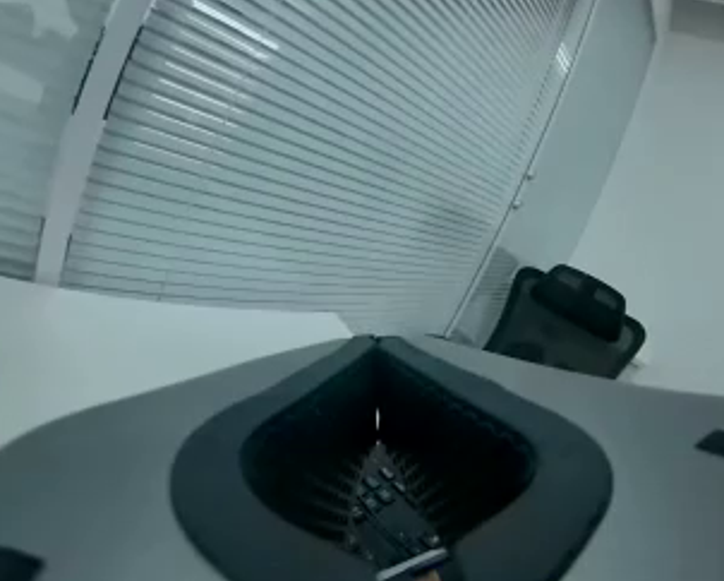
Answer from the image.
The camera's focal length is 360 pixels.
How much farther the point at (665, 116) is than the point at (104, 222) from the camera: 97.0 centimetres.
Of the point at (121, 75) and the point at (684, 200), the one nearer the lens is the point at (121, 75).
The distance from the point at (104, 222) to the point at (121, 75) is 18.6 centimetres.
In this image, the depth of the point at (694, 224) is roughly 139.7 centimetres.
